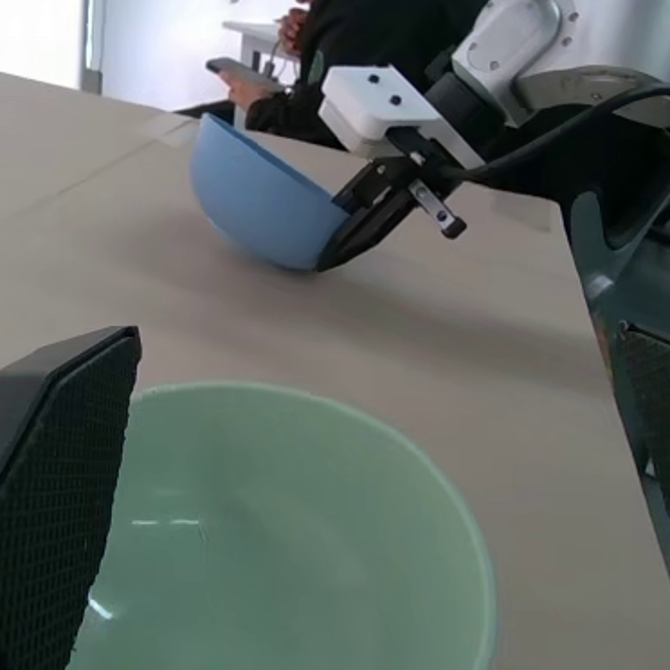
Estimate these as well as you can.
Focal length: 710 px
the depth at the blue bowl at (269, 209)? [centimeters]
42.3 centimeters
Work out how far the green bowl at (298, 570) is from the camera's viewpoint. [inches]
9.2 inches
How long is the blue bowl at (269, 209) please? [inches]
3.9 inches
